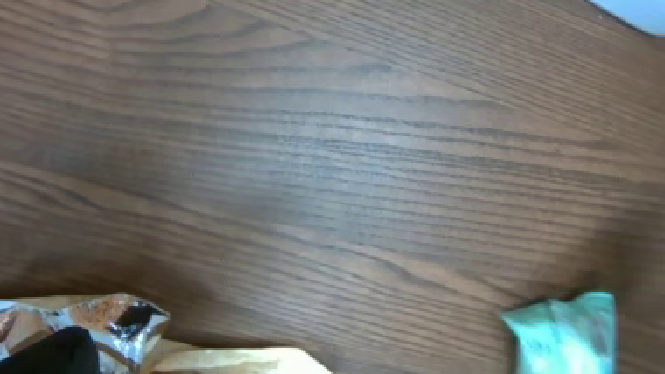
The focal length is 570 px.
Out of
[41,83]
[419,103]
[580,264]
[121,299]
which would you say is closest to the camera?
[121,299]

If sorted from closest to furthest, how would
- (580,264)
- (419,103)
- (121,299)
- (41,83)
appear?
(121,299) < (41,83) < (419,103) < (580,264)

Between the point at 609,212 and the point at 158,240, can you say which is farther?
the point at 609,212

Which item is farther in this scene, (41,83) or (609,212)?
(609,212)

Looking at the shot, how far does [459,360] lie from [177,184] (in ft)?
0.723

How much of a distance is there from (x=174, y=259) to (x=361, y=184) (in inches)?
4.86

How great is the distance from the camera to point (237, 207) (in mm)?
359

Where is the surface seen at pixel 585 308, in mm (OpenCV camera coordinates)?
(185, 89, 403)

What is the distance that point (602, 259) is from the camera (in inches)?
16.15

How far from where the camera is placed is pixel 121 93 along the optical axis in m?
0.345

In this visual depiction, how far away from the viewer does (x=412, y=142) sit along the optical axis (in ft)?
1.244

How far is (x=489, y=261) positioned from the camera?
39.2cm

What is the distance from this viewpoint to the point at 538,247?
39.9 centimetres

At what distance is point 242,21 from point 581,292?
1.002ft

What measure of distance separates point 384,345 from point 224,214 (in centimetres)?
13.5

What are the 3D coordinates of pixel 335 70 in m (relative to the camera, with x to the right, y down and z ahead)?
(0.002, -0.076, 0.368)

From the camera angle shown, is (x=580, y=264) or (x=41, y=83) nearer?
(x=41, y=83)

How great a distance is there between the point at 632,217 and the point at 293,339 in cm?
26.8

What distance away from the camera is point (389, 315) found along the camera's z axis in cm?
38.0

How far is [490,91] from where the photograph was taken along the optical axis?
1.277 feet

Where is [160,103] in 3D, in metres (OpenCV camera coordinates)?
(-0.102, -0.050, 0.349)

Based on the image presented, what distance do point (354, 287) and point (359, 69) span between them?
14.3 cm

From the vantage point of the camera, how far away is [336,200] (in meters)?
0.371
